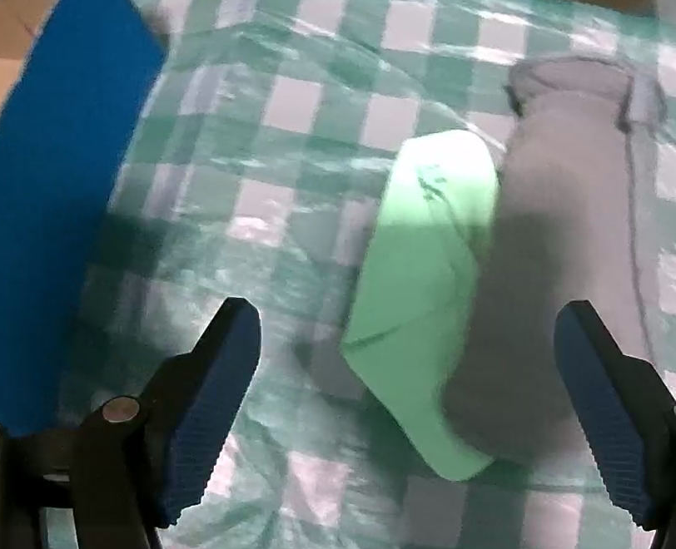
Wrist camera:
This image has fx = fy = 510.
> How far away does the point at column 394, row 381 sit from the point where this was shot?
About 26.0cm
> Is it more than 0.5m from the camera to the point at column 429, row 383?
No
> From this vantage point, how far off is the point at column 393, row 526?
About 23.8cm
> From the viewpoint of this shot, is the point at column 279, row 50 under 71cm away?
Yes
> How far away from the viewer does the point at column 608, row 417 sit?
About 8.0cm
